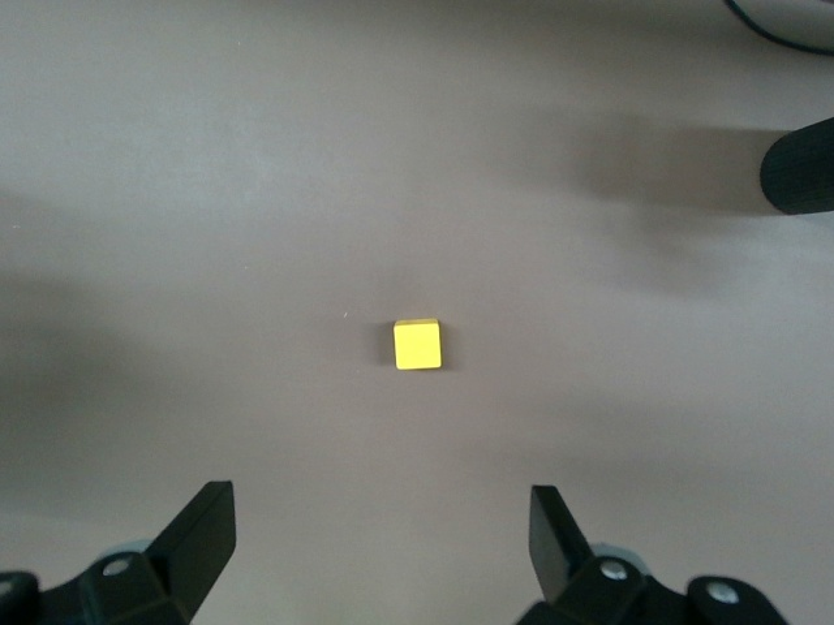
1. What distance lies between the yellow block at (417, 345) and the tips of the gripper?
0.399 m
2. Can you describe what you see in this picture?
I see a small yellow block on a plain grey surface, with two black gripper fingers at the bottom and a dark rounded object and a black cable at the right.
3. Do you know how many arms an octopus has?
An octopus has eight arms.
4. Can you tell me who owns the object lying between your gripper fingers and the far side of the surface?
I can't tell who owns it from a photo.
